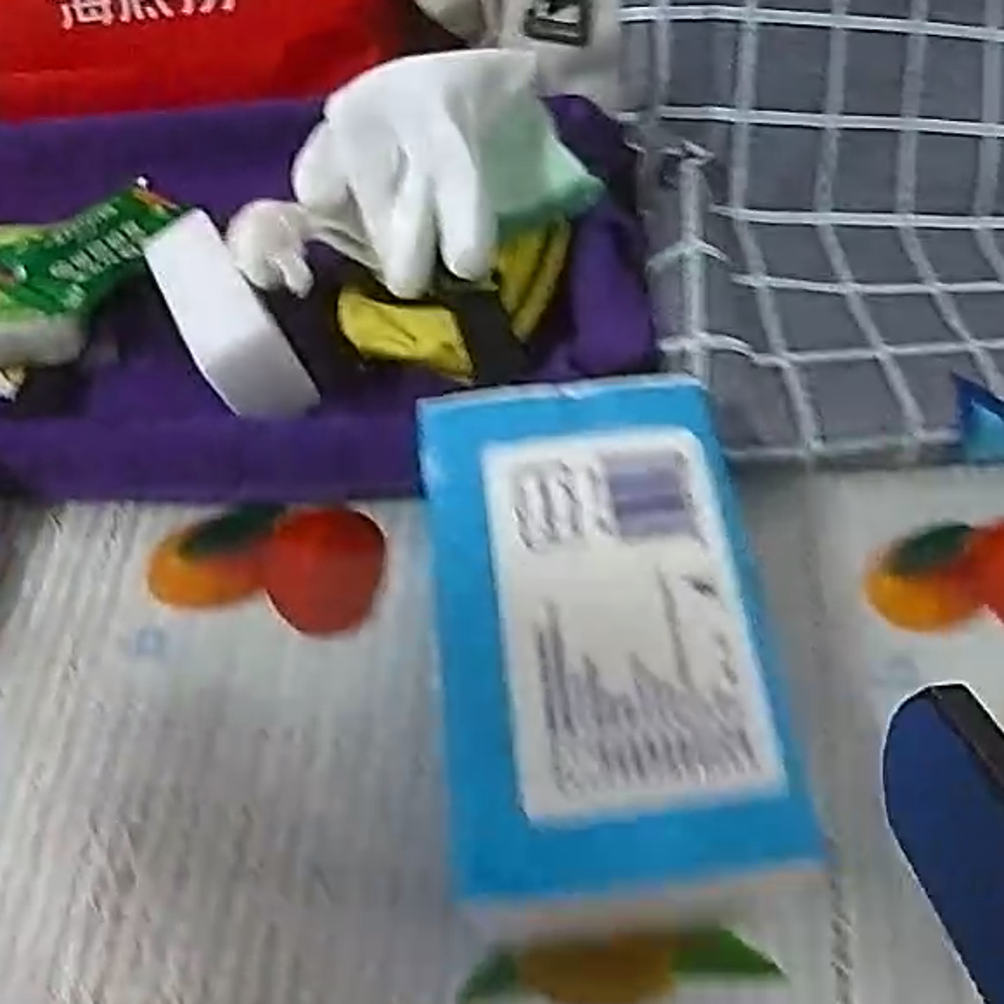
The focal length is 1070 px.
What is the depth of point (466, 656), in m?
0.268
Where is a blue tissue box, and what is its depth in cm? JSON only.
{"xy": [615, 644], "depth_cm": 26.5}
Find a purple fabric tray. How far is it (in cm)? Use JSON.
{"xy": [139, 445], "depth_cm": 36.0}
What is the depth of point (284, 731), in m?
0.318
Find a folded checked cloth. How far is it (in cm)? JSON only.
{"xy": [918, 108], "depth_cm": 41.9}
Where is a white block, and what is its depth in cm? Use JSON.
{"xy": [225, 312], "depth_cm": 37.4}
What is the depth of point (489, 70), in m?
0.395
